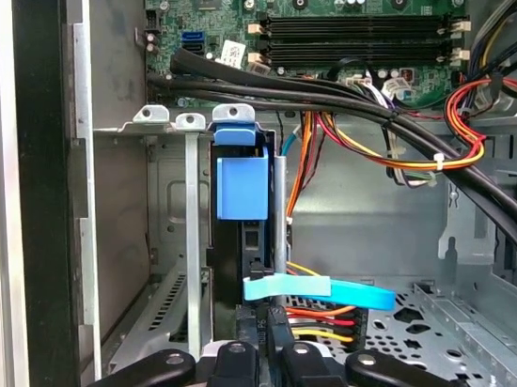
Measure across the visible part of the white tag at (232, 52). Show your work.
Real size ~ 1.5 cm
Opposite edges: (229, 66), (235, 42)
Size in pixels = sqrt((235 - 229)**2 + (66 - 42)**2) = 25 px
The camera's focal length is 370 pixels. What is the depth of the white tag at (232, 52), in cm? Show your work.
Distance from the camera = focal length * real size / size in pixels = 370 * 1.5 / 25 = 22.2 cm
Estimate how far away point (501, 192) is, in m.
0.20
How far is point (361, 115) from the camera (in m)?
0.23
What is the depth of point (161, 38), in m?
0.29
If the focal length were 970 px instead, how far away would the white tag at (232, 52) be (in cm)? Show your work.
Distance from the camera = focal length * real size / size in pixels = 970 * 1.5 / 25 = 58.2 cm
